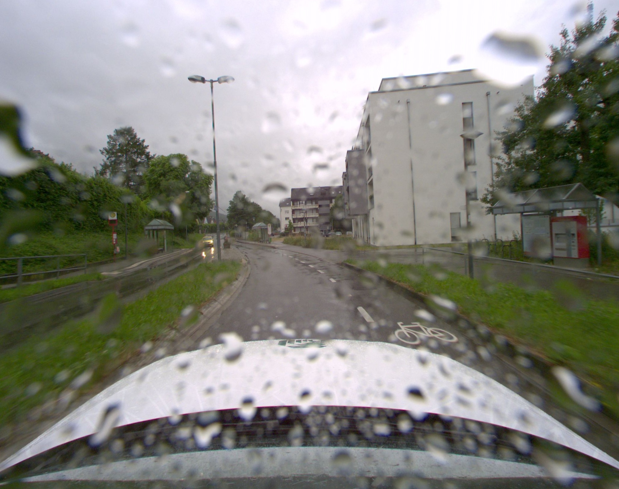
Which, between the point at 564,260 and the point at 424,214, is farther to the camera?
the point at 424,214

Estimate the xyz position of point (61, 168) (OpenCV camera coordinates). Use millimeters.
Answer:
(-14799, -4479, 16461)

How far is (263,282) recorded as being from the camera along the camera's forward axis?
9.17 m

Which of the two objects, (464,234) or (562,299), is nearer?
(562,299)

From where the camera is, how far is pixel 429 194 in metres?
25.0

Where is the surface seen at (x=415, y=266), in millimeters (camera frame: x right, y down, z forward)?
(3354, 692, 9497)

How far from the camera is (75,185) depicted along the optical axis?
58.8 feet

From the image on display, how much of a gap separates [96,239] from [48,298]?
13181 mm

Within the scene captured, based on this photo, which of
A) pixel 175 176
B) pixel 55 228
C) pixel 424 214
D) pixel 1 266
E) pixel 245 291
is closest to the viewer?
pixel 245 291

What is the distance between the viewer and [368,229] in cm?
3159

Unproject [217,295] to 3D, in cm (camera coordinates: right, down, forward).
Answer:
(-210, 114, 652)

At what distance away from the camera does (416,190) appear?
25.1 m

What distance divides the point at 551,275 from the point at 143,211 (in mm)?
33279

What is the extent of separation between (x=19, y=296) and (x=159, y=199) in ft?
127

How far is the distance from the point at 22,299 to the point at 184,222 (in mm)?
39618

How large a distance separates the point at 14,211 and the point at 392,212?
2461 centimetres

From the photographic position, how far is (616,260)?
35.0 feet

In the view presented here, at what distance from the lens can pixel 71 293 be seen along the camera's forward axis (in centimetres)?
955

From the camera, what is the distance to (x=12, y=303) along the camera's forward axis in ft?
23.6

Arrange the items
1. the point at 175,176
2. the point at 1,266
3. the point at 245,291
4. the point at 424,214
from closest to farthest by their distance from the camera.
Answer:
the point at 245,291 < the point at 1,266 < the point at 424,214 < the point at 175,176

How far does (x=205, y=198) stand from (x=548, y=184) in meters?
49.5

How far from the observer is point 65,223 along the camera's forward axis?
56.3ft
